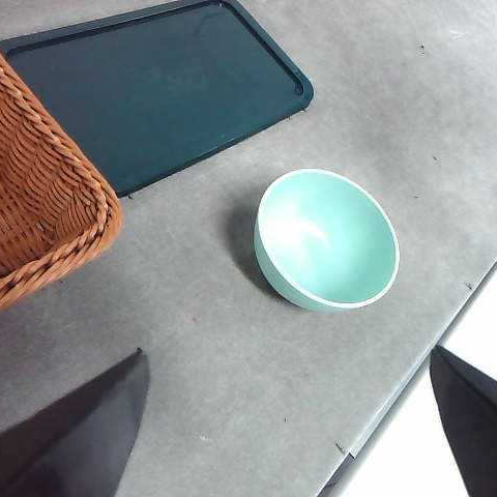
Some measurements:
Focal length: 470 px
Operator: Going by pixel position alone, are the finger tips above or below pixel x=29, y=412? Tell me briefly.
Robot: In the image, the finger tips are above pixel x=29, y=412.
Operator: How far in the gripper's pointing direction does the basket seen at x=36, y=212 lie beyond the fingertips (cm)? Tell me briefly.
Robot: Approximately 20.5cm.
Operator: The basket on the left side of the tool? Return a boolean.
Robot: True
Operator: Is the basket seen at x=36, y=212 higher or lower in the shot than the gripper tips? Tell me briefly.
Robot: The basket seen at x=36, y=212 is higher in the shot.
